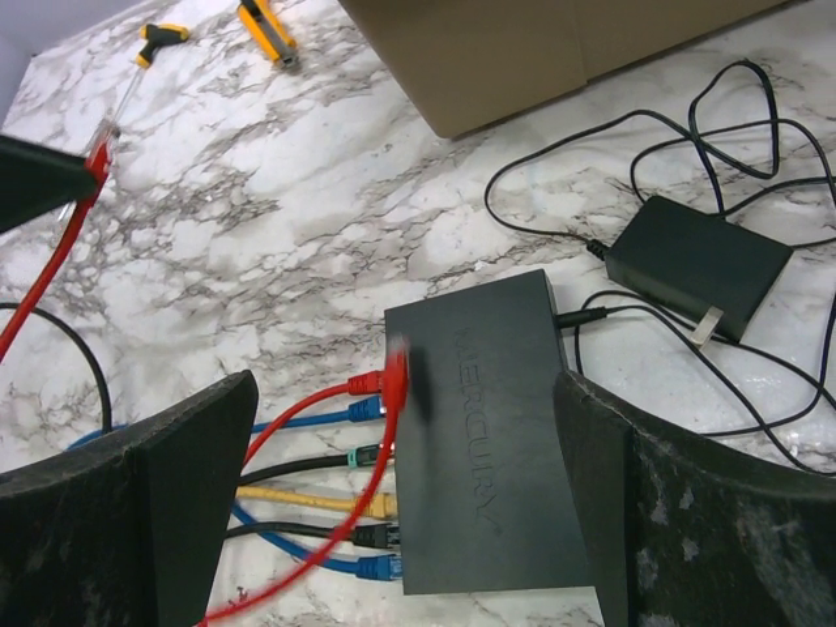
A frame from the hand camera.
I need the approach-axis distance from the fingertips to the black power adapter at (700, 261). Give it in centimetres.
9.6 centimetres from the fingertips.
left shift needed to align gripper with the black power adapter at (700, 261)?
No.
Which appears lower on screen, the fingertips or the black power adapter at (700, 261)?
In the picture, the fingertips appear lower than the black power adapter at (700, 261).
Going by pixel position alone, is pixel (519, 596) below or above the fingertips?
Pixel (519, 596) appears below the fingertips in the image.
